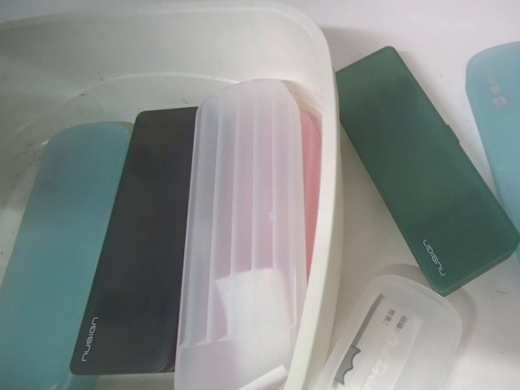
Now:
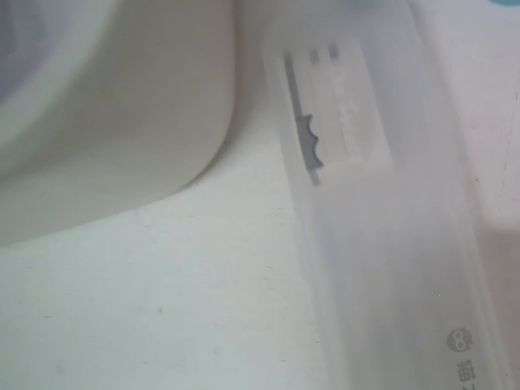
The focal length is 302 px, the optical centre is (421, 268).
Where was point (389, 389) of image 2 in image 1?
out of view
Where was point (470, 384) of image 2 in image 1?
out of view
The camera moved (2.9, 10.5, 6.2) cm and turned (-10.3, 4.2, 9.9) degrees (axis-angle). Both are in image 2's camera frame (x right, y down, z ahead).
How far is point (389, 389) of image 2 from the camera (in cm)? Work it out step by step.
Match in image 1: out of view, so can't triangulate
Depth by eye ≈ 14.0 cm
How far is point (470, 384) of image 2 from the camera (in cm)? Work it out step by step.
Match in image 1: out of view, so can't triangulate
Depth by eye ≈ 14.0 cm
